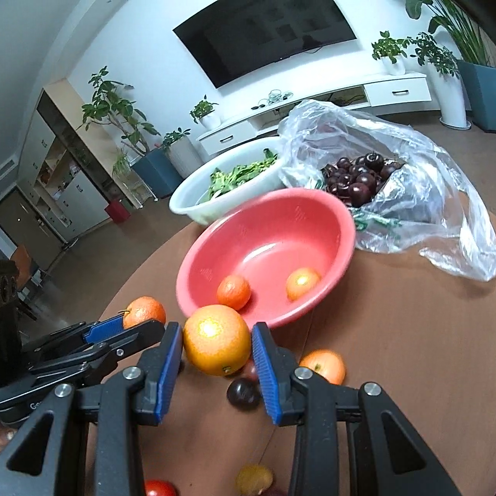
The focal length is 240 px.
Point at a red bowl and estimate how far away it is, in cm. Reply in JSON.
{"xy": [283, 231], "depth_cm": 29.5}
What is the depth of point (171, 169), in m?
2.387
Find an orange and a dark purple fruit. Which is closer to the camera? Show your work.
Orange: pixel (216, 336), depth ~ 11.3 cm
Dark purple fruit: pixel (242, 393), depth ~ 17.2 cm
Comparison: 11.3 < 17.2
Answer: orange
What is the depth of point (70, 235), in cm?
447.4
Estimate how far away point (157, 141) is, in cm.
225.8
